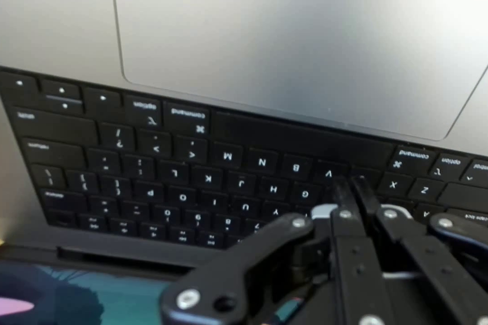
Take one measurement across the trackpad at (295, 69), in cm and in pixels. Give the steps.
True size ≈ 16.2 cm
Opposite edges: (123, 69), (484, 69)
Size in pixels = 484 - 123 = 361 px
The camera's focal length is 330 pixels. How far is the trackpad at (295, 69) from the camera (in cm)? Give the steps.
Distance = focal length × true size / size in pixels = 330 × 16.2 / 361 = 14.8 cm
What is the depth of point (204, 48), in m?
0.14
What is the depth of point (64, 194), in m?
0.20
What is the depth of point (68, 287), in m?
0.21
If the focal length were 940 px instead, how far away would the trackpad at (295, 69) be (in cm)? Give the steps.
Distance = focal length × true size / size in pixels = 940 × 16.2 / 361 = 42.2 cm
